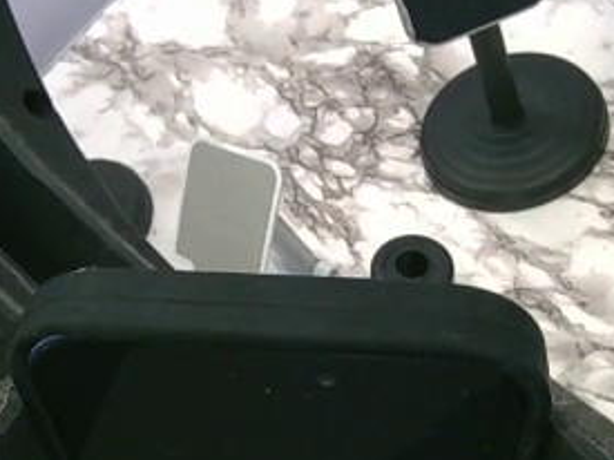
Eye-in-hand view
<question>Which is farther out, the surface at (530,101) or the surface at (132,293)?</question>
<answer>the surface at (530,101)</answer>
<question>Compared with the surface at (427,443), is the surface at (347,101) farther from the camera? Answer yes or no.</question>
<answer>yes</answer>
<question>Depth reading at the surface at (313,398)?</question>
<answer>118 mm</answer>
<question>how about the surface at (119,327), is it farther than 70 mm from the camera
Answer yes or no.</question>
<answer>yes</answer>
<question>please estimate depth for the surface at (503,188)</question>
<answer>501 mm</answer>
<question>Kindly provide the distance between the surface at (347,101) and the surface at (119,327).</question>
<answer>504 mm</answer>
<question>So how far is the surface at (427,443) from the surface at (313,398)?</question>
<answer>18 mm</answer>
